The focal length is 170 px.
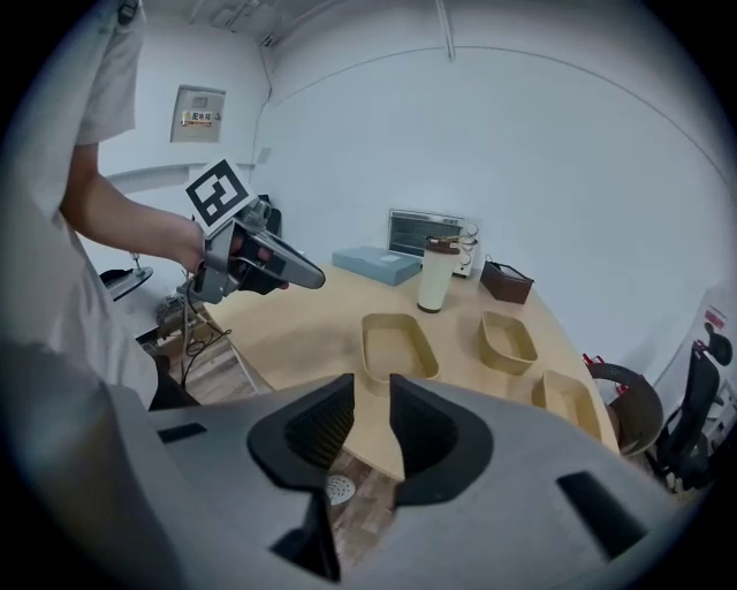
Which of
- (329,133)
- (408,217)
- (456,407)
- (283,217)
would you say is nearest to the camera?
(456,407)

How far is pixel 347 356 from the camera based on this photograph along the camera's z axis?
301 millimetres

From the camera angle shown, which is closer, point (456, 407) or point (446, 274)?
point (456, 407)

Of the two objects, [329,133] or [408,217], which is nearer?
[408,217]

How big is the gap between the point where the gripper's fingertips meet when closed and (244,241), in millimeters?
182

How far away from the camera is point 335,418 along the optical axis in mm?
82

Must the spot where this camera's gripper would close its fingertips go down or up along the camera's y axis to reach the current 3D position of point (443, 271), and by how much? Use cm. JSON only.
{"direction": "up", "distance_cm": 9.8}

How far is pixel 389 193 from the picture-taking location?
100.6 cm

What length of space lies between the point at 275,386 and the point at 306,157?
1.68 metres

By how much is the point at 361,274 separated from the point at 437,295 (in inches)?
12.75

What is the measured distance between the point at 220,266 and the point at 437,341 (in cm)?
38.9

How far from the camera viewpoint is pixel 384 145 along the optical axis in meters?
0.91

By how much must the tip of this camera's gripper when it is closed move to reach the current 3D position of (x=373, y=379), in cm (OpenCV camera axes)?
(1.2, 7.3, 12.1)

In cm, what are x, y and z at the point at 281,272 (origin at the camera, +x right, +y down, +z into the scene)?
(-10.4, -2.1, 19.1)

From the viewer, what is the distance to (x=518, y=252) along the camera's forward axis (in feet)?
2.46

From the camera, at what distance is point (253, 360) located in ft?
0.87

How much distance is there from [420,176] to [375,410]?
1093mm

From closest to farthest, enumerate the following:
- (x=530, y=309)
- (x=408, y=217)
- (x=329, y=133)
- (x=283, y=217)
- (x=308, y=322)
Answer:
(x=308, y=322), (x=530, y=309), (x=408, y=217), (x=329, y=133), (x=283, y=217)

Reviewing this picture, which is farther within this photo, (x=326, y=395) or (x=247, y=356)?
(x=247, y=356)

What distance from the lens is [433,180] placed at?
85.1 cm

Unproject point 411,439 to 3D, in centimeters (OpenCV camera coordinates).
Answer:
(2.3, 8.4, 7.8)

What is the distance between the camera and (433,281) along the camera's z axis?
0.42 m

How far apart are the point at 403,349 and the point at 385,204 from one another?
3.227 feet

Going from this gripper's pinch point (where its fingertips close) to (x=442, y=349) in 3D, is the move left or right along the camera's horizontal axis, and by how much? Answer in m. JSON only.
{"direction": "right", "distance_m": 0.155}

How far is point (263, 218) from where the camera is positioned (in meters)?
0.19

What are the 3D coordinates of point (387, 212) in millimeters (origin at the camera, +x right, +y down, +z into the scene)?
(112, -499, 1060)

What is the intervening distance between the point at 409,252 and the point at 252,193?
73.2 cm
